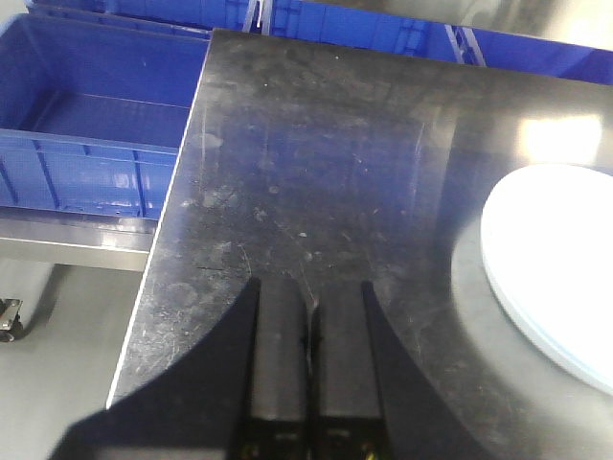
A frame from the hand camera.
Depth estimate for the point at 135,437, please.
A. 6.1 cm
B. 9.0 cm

A

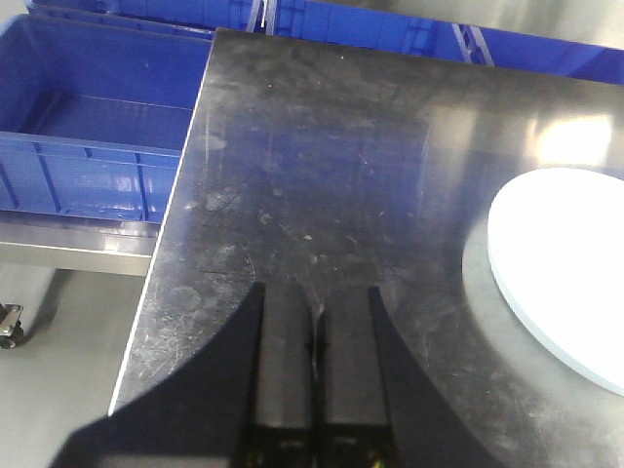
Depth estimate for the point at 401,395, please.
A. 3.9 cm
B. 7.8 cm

B

